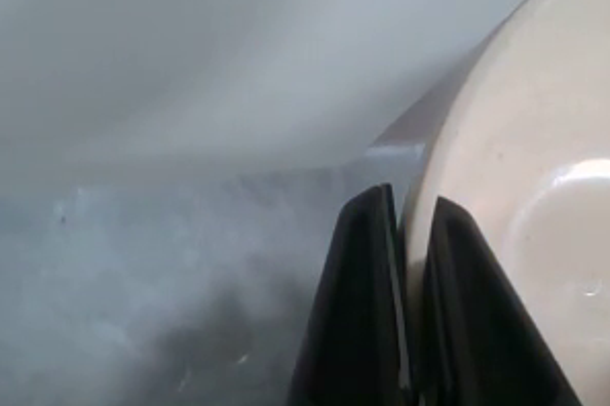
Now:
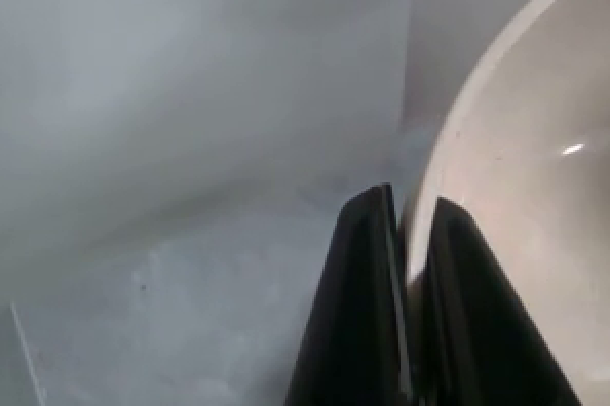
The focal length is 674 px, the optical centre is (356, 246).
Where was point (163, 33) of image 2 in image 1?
[294, 34]
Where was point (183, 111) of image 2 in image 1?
[245, 89]
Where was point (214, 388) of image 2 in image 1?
[111, 332]
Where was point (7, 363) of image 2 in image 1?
out of view
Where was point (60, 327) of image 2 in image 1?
out of view
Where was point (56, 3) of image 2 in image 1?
out of view
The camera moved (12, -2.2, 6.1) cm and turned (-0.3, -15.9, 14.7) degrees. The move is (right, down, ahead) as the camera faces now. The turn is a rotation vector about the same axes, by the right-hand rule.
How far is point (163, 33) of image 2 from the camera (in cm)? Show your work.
Same point in image 1: (294, 34)
Lens distortion: small
Without the rotation = (294, 34) rotated by (0.3, 15.9, -14.7) degrees = (428, 28)
Disparity in x = 428 - 163 = 265 px
Pixels from centre = 428 - 356 = 72 px
Depth = (focal length * move right - pixels from centre * move ahead) / disparity = (674 * 12 - 72 * 6.1) / 265 = (8088 - 439.2) / 265 = 7648.8 / 265 = 28.9 cm
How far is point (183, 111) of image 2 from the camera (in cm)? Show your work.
Same point in image 1: (245, 89)
Lens distortion: small
Without the rotation = (245, 89) rotated by (0.3, 15.9, -14.7) degrees = (395, 97)
Disparity in x = 395 - 183 = 212 px
Pixels from centre = 395 - 356 = 39 px
Depth = (focal length * move right - pixels from centre * move ahead) / disparity = (674 * 12 - 39 * 6.1) / 212 = (8088 - 237.9) / 212 = 7850.1 / 212 = 37.0 cm
